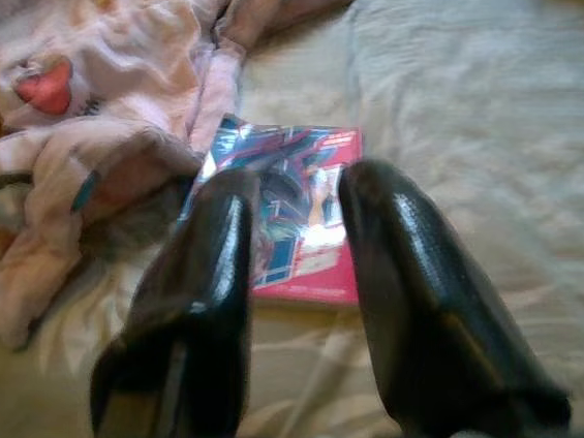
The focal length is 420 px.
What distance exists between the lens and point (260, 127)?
42.4cm

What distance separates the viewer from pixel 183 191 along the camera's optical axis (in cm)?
35.7

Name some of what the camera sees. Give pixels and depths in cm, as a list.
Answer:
- colourful book (294, 218): 32.7 cm

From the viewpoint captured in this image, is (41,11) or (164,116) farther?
(41,11)

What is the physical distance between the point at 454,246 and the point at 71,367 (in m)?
0.283

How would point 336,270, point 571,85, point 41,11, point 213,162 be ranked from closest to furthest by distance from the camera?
point 336,270 → point 213,162 → point 571,85 → point 41,11

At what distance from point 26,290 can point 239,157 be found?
198 mm

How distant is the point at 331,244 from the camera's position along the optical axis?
12.08 inches

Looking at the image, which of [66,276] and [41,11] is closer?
[66,276]

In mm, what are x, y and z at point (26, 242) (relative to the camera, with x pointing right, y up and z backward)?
(-187, -16, -290)

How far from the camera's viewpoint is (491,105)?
1.436ft

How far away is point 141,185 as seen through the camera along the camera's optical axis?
0.339 m

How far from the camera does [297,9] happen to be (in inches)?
24.36

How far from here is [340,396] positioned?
24.8cm

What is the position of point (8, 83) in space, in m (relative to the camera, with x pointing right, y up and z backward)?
(-0.278, 0.133, -0.398)

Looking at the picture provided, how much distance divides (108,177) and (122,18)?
27.9cm

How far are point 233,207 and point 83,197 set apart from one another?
0.815 feet

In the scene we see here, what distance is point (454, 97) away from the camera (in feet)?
1.496
